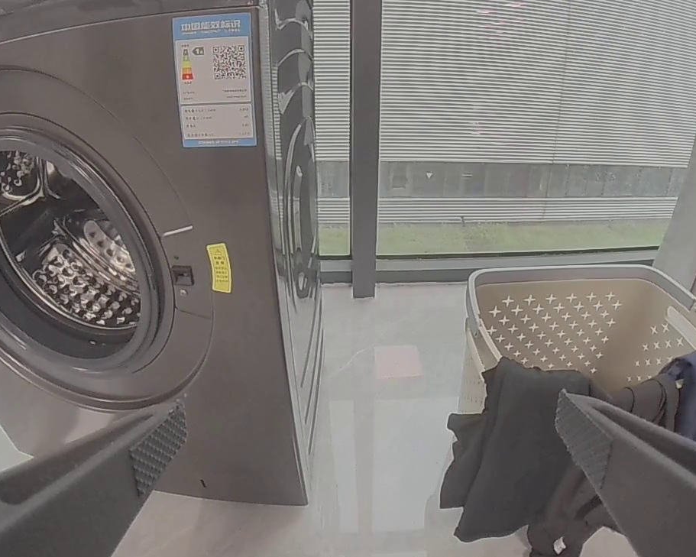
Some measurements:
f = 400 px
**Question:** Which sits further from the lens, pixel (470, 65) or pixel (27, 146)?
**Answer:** Pixel (470, 65) is deeper.

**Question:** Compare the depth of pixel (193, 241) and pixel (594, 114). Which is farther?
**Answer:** Pixel (594, 114) lies farther out.

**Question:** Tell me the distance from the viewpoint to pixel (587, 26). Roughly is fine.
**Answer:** Estimated at 0.87 metres.

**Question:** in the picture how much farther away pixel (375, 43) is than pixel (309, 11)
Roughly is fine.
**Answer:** Around 0.29 metres, I think.

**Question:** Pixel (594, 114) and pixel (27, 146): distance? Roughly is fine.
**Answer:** Looks like 1.34 metres.

